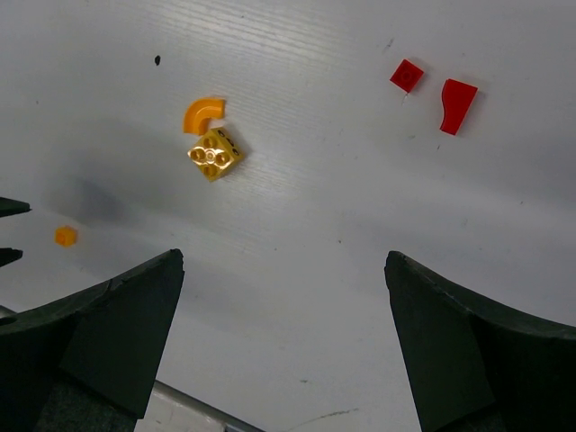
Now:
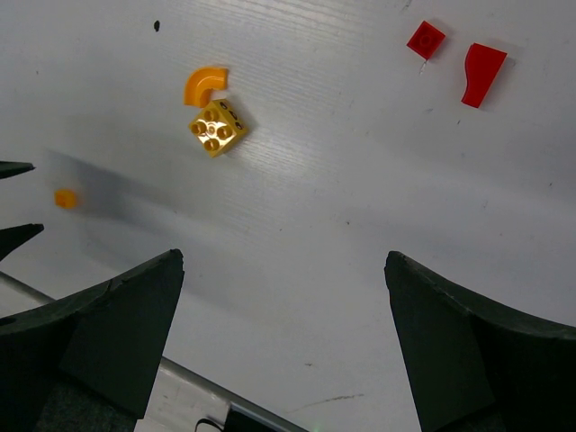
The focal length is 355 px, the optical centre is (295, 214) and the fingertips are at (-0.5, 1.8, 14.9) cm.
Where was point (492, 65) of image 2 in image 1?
[465, 98]
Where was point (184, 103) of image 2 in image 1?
[184, 132]
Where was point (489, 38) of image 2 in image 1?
[461, 74]
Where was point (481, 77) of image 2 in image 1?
[456, 109]
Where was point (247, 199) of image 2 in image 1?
[243, 221]
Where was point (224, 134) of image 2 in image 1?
[222, 160]
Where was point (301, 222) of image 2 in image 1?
[295, 241]
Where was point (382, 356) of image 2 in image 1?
[376, 369]
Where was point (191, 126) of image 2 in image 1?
[190, 153]
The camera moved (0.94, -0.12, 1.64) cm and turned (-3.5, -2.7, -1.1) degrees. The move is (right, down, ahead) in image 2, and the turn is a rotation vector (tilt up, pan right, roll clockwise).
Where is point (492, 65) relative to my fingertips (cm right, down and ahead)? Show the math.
Match in image 1: (465, 98)
Lens distortion: small
Corrected for the turn = (465, 98) rotated by (3.5, 2.7, 1.1) degrees = (493, 74)
Shift in y = 74 − 65 = 9 px, too small to triangulate
Depth by eye ≈ 19.9 cm
Right of the camera ≈ 11.2 cm
Down from the camera ≈ -8.5 cm
From the fingertips = (right, down, depth) − fingertips = (11.2, -8.5, 19.9) − (-0.5, 1.8, 14.9) = (11.7, -10.3, 5.0) cm
Would the fingertips close on that exact spot? no
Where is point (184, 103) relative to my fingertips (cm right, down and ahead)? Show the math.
Match in image 1: (184, 132)
Lens distortion: small
Corrected for the turn = (184, 132) rotated by (3.5, 2.7, 1.1) degrees = (202, 108)
Shift in x = 202 − 184 = 18 px
Pixels from centre = 202 − 295 = -93 px
Depth = (focal length × move right − pixels from centre × move ahead) / shift = (355 × 0.94 − (-93) × 1.64) / 18 = (333.7 − (-152.52)) / 18 = 486.22 / 18 = 27.0 cm
Right of the camera = (x − centre x) × depth / focal length = (184 − 295) × 27.0 / 355 = -8.4 cm
Down from the camera = (y − centre y) × depth / focal length = (103 − 214) × 27.0 / 355 = -8.4 cm
From the fingertips = (right, down, depth) − fingertips = (-8.4, -8.4, 27.0) − (-0.5, 1.8, 14.9) = (-7.9, -10.2, 12.1) cm
Would the fingertips close on that exact spot? no
